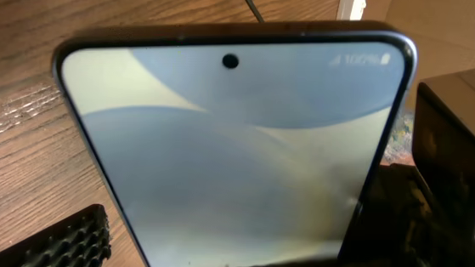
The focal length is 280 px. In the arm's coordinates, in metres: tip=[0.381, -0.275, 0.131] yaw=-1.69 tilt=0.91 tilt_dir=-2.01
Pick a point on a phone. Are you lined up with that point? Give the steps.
Phone: pixel (274, 151)
Where the gripper would land if it went straight down: (59, 79)
Gap right in the picture ≈ 0.002 m
Gap up in the picture ≈ 0.039 m (as if seen from straight overhead; perspective puts the point's pixel below the landing spot)
Picture right, in the arm's axes = (cos(yaw), sin(yaw)) = (cos(-1.69), sin(-1.69)) = (-0.119, -0.993)
Picture up, in the arm's axes = (-sin(yaw), cos(yaw)) = (0.993, -0.119)
Move = gap right * picture right + gap up * picture up = 0.002 * (-0.119, -0.993) + 0.039 * (0.993, -0.119) = (0.038, -0.007) m
Goal = tip + move = (0.381, -0.275) + (0.038, -0.007) = (0.419, -0.282) m
Length of the move = sqrt(0.038^2 + (-0.007)^2) = 0.039 m
Lined up (within 0.02 m)? 0.039 >= 0.02, so no
